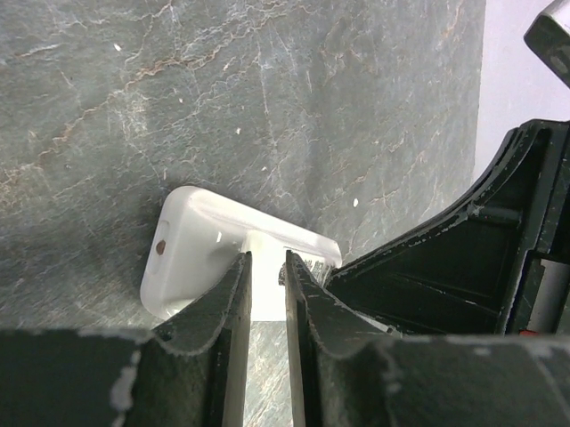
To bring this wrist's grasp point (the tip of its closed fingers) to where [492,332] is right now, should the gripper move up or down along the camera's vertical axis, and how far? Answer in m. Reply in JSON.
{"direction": "down", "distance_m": 0.029}

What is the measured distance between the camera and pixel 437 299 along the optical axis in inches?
6.73

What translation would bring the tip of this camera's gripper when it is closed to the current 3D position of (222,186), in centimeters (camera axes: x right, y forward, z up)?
(-2.1, 1.9, 3.2)

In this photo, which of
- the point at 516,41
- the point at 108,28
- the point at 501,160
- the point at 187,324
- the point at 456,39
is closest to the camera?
the point at 187,324

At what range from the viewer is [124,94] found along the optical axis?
125 millimetres

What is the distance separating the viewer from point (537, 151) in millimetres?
149

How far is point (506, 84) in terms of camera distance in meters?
0.62

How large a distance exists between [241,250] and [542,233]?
114 millimetres

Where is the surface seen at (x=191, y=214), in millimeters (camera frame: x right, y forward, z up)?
(-33, 134, 0)

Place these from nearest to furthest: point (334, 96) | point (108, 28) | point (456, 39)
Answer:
point (108, 28) < point (334, 96) < point (456, 39)

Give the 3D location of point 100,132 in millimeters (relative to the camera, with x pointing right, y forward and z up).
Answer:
(-59, 120, 26)

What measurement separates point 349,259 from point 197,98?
0.587ft

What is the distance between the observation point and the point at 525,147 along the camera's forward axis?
14.9cm

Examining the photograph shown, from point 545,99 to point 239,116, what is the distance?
61.6 cm

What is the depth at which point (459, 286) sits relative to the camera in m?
0.17

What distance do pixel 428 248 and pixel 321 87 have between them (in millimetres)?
112

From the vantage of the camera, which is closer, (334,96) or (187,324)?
(187,324)

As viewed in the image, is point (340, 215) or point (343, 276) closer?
point (343, 276)

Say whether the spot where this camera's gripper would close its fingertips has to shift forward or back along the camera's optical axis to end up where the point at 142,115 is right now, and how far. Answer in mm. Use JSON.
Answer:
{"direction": "back", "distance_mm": 18}

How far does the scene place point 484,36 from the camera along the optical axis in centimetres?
61.2

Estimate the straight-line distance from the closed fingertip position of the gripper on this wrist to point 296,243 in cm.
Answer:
3.7

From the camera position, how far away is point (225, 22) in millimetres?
158

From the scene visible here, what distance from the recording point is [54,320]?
0.12m

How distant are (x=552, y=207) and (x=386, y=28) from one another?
20.4 cm

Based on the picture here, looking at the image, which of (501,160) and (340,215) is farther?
(340,215)

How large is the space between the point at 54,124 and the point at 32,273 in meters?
0.04

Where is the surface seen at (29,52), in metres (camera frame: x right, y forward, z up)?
(-0.069, 0.101, 0.044)
